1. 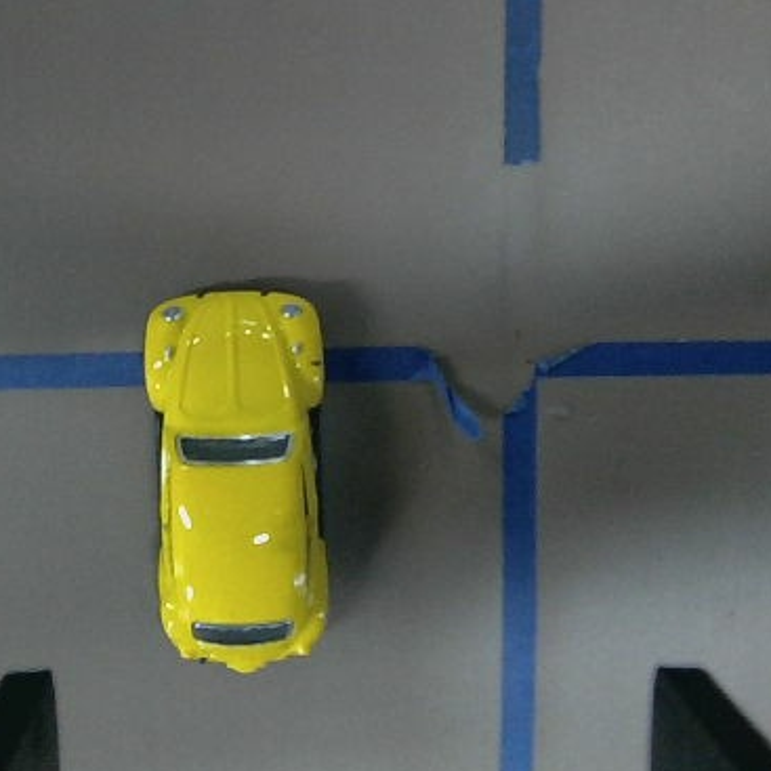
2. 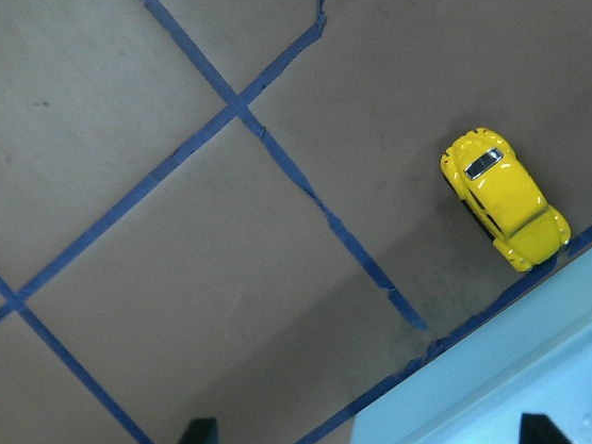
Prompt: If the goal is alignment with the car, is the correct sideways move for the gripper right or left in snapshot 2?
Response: right

